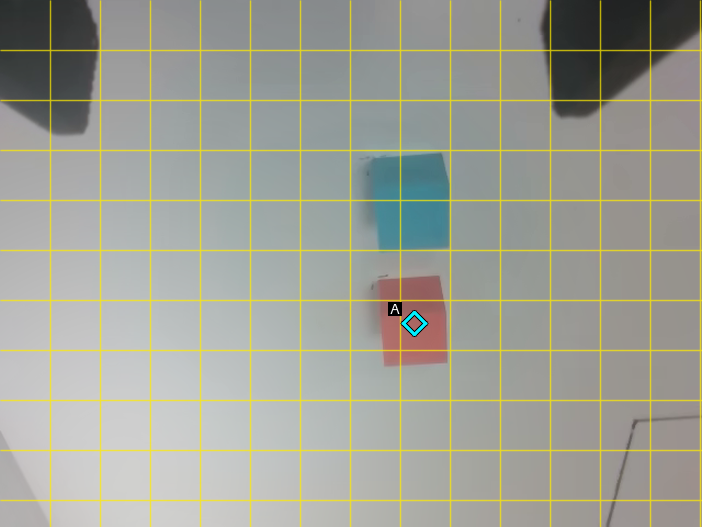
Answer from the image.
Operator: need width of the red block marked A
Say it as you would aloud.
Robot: Forty millimetres
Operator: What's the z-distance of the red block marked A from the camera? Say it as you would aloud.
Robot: Four hundred two millimetres
